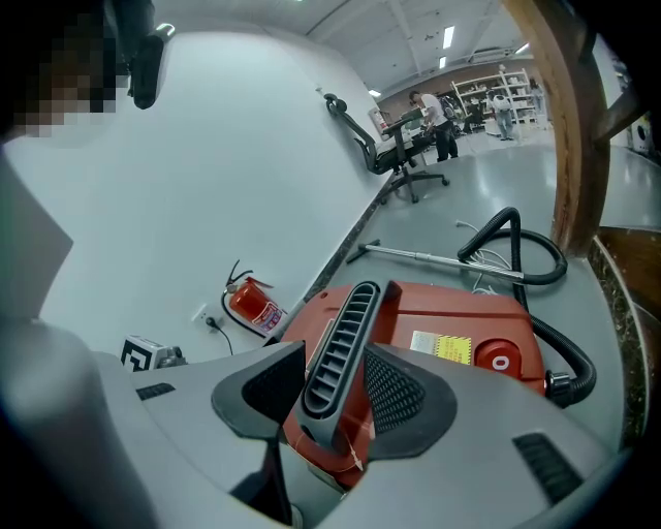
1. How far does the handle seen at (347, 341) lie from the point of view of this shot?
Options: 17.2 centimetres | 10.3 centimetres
10.3 centimetres
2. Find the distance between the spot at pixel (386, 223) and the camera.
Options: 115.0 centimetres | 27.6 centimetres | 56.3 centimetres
115.0 centimetres
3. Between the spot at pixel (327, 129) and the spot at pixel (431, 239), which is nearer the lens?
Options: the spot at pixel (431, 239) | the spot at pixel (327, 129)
the spot at pixel (431, 239)
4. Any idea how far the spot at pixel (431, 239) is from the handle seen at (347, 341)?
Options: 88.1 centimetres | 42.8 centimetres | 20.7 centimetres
88.1 centimetres
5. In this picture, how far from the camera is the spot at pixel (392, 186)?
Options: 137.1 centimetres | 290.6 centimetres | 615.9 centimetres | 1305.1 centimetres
137.1 centimetres
